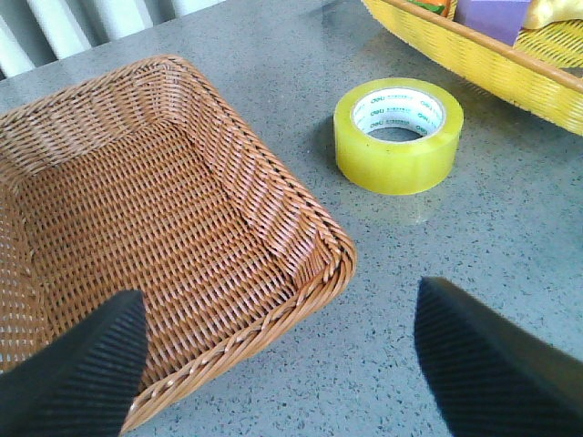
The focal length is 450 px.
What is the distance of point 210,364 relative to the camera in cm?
24.3

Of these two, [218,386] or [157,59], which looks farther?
[157,59]

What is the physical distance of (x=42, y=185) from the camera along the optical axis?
432mm

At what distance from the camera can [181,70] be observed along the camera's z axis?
448 mm

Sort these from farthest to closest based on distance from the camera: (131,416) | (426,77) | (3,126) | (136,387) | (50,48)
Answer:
(50,48), (426,77), (3,126), (131,416), (136,387)

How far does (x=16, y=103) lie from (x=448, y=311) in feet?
2.02

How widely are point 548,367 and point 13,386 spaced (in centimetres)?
8.0

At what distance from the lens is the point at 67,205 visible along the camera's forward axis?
0.41 metres

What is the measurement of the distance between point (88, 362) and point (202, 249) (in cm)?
28.7

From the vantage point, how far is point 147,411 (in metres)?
0.23

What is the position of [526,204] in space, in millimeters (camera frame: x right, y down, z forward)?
(190, 5, 366)

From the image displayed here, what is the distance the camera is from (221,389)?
29.9 cm

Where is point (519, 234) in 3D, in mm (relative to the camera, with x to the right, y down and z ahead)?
(177, 28, 349)

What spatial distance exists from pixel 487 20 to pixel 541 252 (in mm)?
245

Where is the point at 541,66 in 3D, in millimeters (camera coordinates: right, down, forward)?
(202, -106, 365)

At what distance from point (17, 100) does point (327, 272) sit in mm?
492

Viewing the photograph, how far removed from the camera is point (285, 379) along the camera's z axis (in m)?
0.30

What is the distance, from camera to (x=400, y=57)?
1.726 feet

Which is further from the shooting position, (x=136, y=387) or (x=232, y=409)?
(x=232, y=409)

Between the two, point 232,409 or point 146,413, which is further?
point 232,409

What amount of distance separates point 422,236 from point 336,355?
120mm

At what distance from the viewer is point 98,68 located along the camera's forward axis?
590 mm

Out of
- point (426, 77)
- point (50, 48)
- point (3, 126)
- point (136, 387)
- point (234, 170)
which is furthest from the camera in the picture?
point (50, 48)
